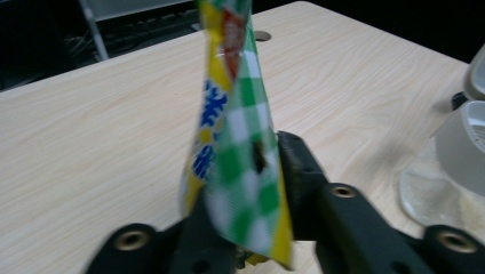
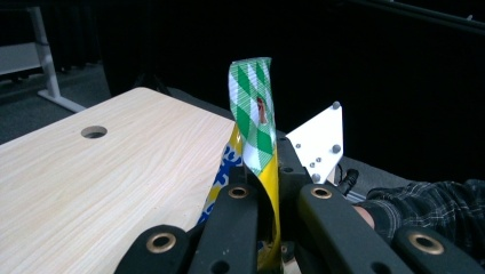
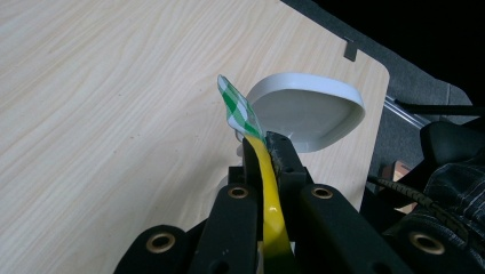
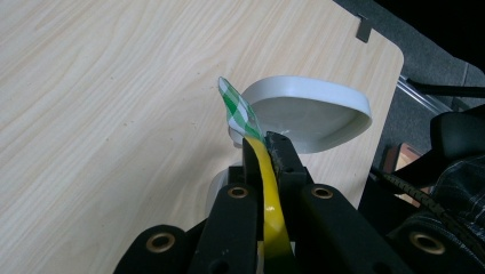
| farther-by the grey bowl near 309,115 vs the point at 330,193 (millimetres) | 74 |
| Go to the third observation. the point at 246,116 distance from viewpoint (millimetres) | 108 |
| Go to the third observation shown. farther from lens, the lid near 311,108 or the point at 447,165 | point at 447,165 |
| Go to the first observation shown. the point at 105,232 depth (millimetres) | 218 |
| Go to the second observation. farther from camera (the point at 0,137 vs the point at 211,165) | point at 0,137 |
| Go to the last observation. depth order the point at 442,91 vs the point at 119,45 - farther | point at 442,91 |
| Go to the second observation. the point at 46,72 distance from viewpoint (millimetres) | 1635 |
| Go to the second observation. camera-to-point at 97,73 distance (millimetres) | 2198 |
